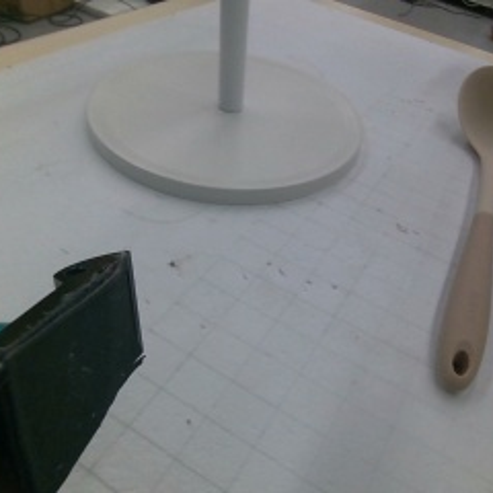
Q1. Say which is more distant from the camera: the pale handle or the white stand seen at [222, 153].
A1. white stand

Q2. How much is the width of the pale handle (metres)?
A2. 0.022

